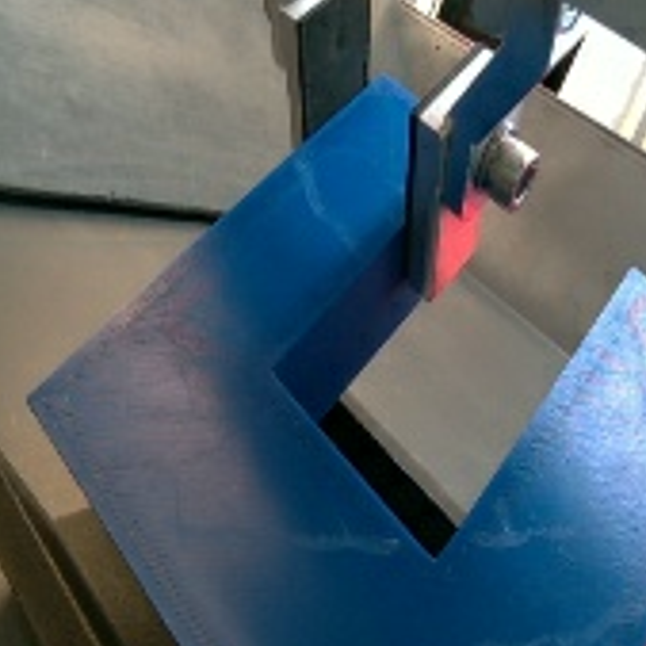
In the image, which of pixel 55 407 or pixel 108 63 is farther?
pixel 108 63

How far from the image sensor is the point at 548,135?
1.798ft

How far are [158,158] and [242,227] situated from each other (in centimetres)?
16.1

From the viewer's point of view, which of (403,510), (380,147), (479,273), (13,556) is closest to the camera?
(13,556)

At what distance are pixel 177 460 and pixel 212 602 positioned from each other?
0.030m

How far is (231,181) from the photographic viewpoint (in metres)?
0.370

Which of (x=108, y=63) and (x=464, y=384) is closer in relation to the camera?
(x=108, y=63)

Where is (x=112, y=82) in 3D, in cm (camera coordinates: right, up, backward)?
(-10.9, 9.3, -31.3)

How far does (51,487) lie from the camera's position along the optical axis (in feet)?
0.528

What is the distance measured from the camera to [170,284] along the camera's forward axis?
0.177 meters

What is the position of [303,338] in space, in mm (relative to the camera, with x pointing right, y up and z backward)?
(-5, -3, -170)

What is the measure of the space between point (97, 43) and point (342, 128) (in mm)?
168

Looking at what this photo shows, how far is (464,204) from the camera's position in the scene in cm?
17.1

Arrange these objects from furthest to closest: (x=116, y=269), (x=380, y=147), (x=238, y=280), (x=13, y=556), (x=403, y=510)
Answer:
1. (x=116, y=269)
2. (x=380, y=147)
3. (x=238, y=280)
4. (x=403, y=510)
5. (x=13, y=556)

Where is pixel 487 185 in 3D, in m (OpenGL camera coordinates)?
(0.047, 0.030, -0.170)

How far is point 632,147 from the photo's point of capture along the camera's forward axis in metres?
0.512

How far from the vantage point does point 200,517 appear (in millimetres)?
145

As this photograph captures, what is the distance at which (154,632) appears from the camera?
0.134 meters

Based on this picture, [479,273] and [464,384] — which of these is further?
[479,273]

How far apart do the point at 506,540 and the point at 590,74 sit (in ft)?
1.875

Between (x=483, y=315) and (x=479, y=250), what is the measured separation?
9.2cm

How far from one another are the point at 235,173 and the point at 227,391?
230 mm

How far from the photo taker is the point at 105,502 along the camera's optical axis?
0.497 feet
